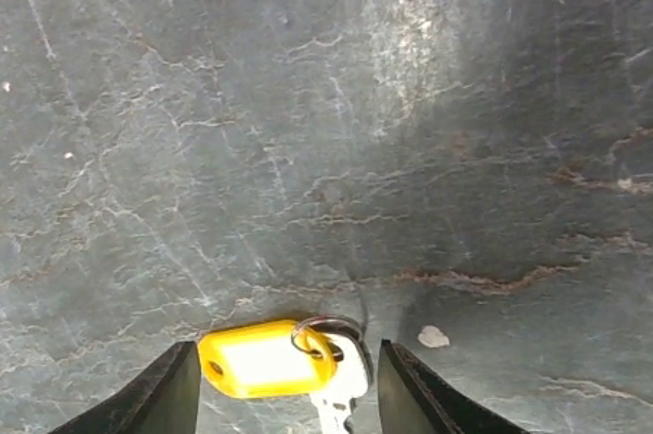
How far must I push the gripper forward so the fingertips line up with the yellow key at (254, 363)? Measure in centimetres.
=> 1.3 cm
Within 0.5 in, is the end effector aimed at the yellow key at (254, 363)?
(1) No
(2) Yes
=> 1
